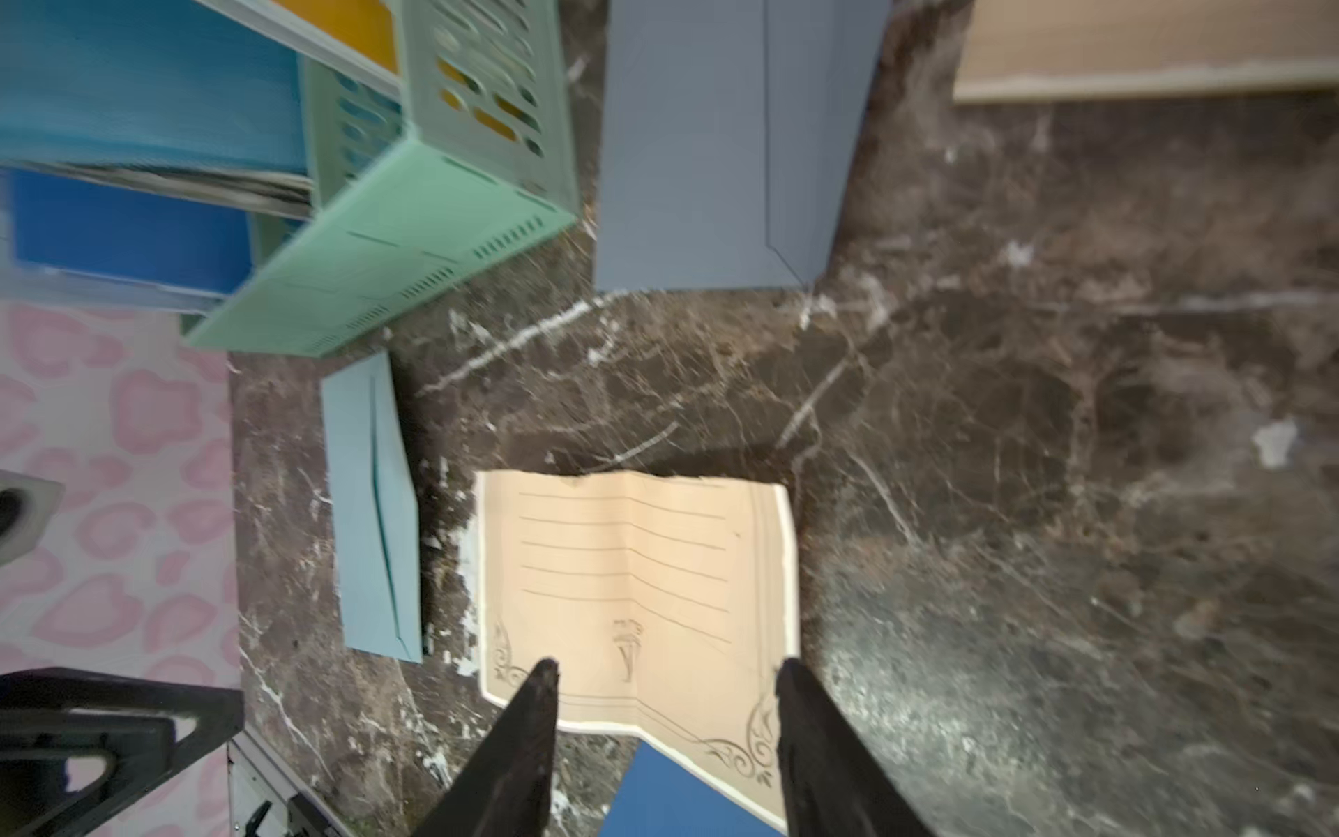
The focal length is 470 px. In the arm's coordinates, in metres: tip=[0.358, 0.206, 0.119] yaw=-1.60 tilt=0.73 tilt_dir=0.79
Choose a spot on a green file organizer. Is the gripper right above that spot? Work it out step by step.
Green file organizer: at (448, 181)
Going straight down, the gripper lands at: (798, 575)
Offset right in the picture ≈ -0.135 m
Offset up in the picture ≈ 0.145 m
Picture right, in the arm's axes = (cos(yaw), sin(yaw)) = (cos(-1.60), sin(-1.60)) = (-0.029, -1.000)
Picture up, in the arm's axes = (-sin(yaw), cos(yaw)) = (1.000, -0.029)
Move = offset right * picture right + offset up * picture up = -0.135 * (-0.029, -1.000) + 0.145 * (1.000, -0.029) = (0.149, 0.131) m
Goal = tip + move = (0.358, 0.206) + (0.149, 0.131) = (0.507, 0.337) m
Length of the move = sqrt(0.149^2 + 0.131^2) = 0.198 m
Lined up (within 0.02 m)? 0.198 >= 0.02, so no
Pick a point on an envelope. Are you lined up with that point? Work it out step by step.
Envelope: at (374, 503)
Going straight down, the gripper lands at: (798, 575)
Offset right in the picture ≈ -0.345 m
Offset up in the picture ≈ -0.011 m (measured in the arm's xy plane; from this camera angle, the point appears above the landing spot)
Picture right, in the arm's axes = (cos(yaw), sin(yaw)) = (cos(-1.60), sin(-1.60)) = (-0.029, -1.000)
Picture up, in the arm's axes = (-sin(yaw), cos(yaw)) = (1.000, -0.029)
Move = offset right * picture right + offset up * picture up = -0.345 * (-0.029, -1.000) + (-0.011) * (1.000, -0.029) = (-0.001, 0.345) m
Goal = tip + move = (0.358, 0.206) + (-0.001, 0.345) = (0.357, 0.551) m
Length of the move = sqrt((-0.001)^2 + 0.345^2) = 0.345 m
Lined up (within 0.02 m)? 0.345 >= 0.02, so no
